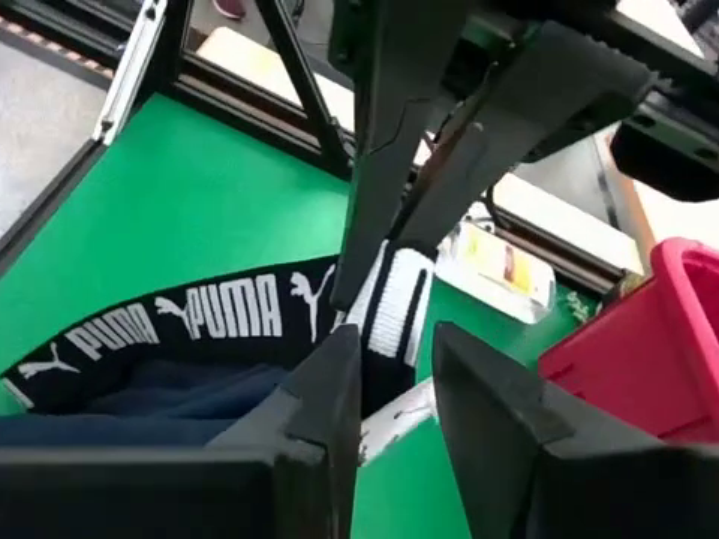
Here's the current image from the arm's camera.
Give me the range from the camera to point (226,240).
[A] 12.6 inches
[B] 18.8 inches
[C] 27.9 inches
Answer:
[B]
how about point (405,47), is it farther than 6 inches from the camera
[A] Yes
[B] No
Answer:
[B]
What is the depth value of point (159,273)?
[A] 16.7 inches
[B] 24.0 inches
[C] 8.1 inches
[D] 11.6 inches
Answer:
[A]
which is nearer, point (128,120) or point (572,120)
[A] point (128,120)
[B] point (572,120)
Answer:
[B]
In this picture, how far from the camera is point (560,364)?
[A] 4.6 inches
[B] 2.2 inches
[C] 20.3 inches
[D] 9.7 inches
Answer:
[C]
the depth at point (385,172)?
[A] 2.7 inches
[B] 4.6 inches
Answer:
[B]
